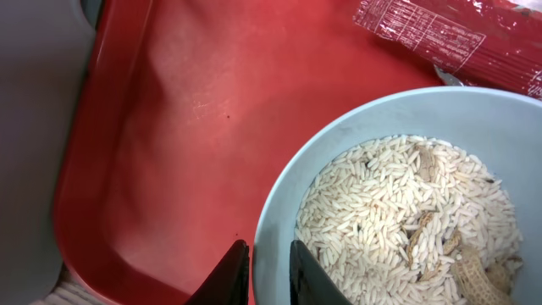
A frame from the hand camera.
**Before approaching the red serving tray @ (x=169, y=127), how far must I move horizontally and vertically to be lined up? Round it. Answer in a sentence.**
Correction is 6 centimetres to the left and 2 centimetres up.

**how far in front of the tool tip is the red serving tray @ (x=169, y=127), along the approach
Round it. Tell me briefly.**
Around 7 centimetres to go.

